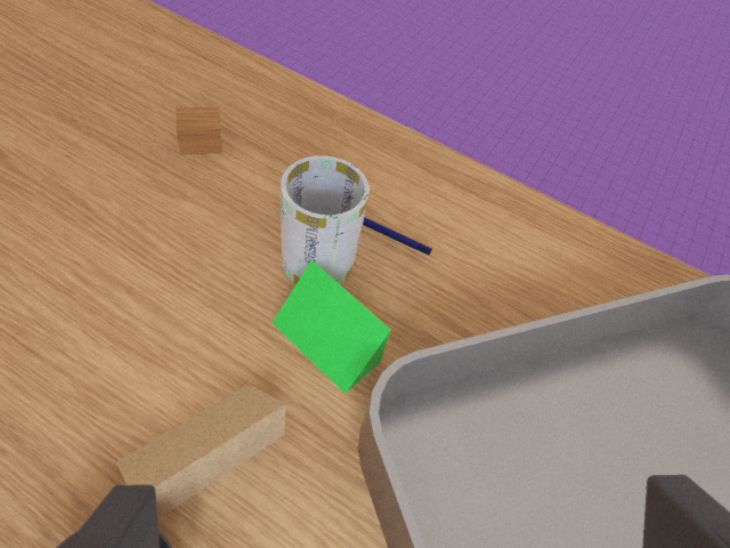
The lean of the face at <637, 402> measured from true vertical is 90 deg.
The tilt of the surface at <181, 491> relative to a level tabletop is 90 deg.
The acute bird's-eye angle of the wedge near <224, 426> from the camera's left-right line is 38 deg.
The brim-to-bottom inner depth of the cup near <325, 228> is 67 millimeters.
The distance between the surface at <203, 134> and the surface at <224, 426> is 238 millimeters.
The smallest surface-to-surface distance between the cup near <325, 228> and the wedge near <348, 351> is 4 millimeters.
